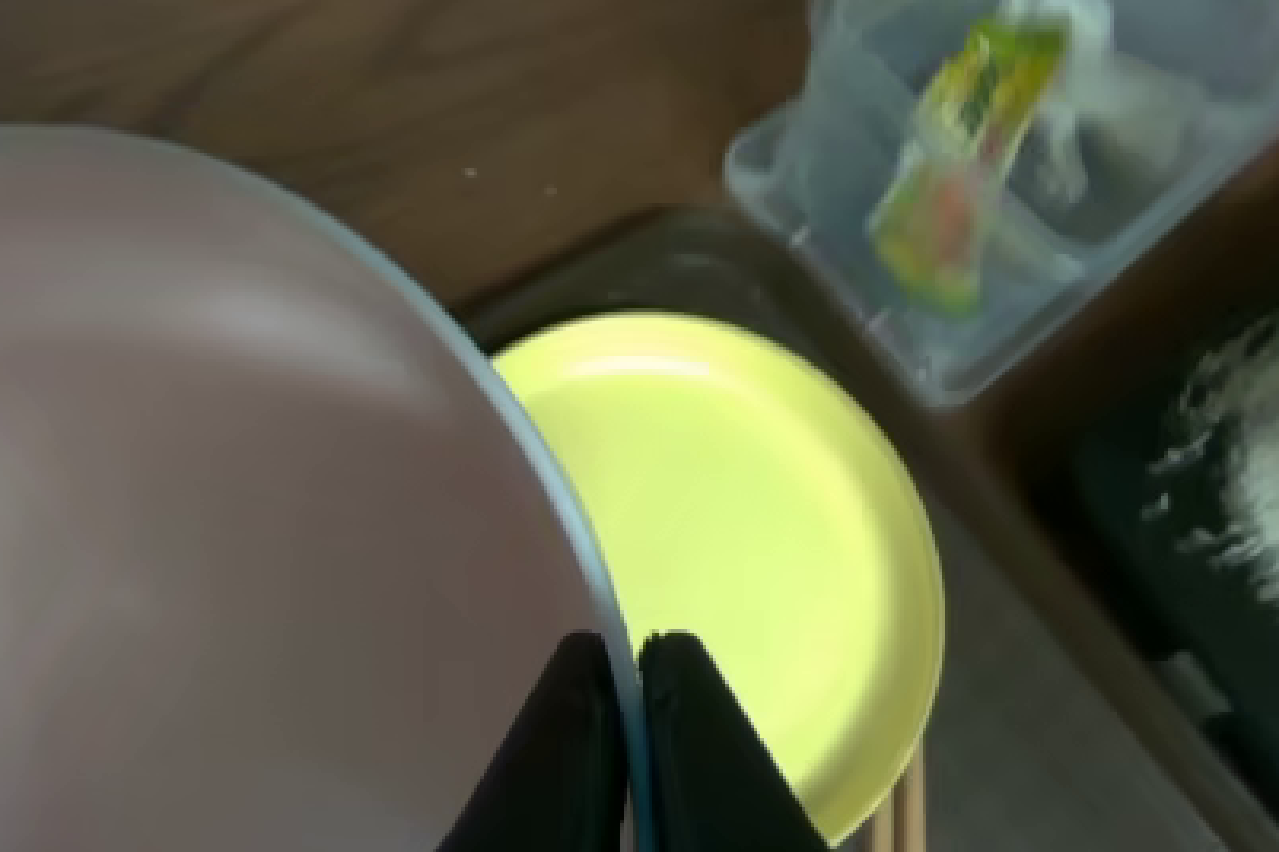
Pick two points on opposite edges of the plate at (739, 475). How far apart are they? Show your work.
Actual size ≈ 17.9 cm
Edges: (648, 313), (887, 790)
Size in the image = √((887 - 648)² + (790 - 313)²) = 534 px
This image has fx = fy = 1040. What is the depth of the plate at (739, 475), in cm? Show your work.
Distance from the camera = focal length · actual size / size in the image = 1040 · 17.9 / 534 = 34.9 cm
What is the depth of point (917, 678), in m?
0.338
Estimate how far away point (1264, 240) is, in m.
0.458
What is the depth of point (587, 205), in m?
0.415
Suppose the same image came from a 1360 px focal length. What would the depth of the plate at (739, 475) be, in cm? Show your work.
Distance from the camera = focal length · actual size / size in the image = 1360 · 17.9 / 534 = 45.6 cm
